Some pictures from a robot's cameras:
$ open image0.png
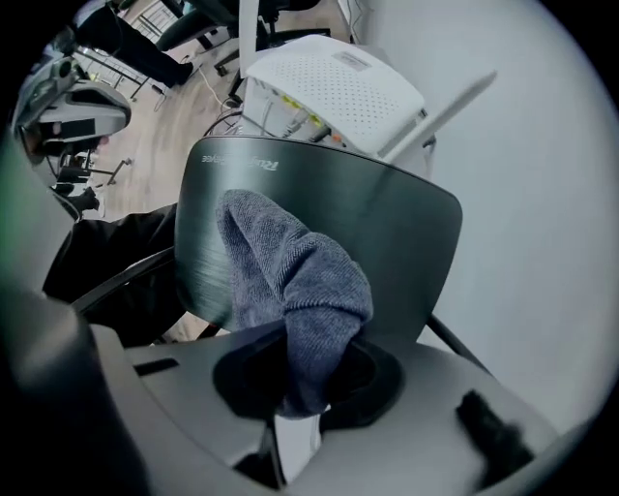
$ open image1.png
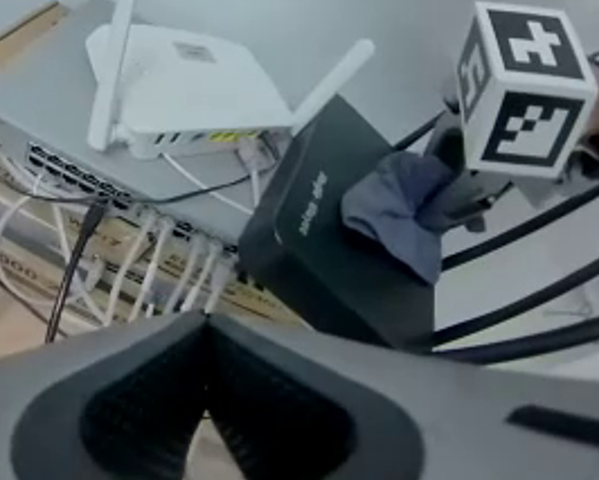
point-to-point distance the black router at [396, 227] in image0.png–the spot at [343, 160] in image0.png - 6.2 cm
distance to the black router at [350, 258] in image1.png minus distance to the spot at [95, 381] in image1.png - 19.2 cm
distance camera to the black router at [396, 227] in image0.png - 10.1 cm
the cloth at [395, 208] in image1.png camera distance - 30.1 cm
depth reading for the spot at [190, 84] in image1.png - 23.3 cm
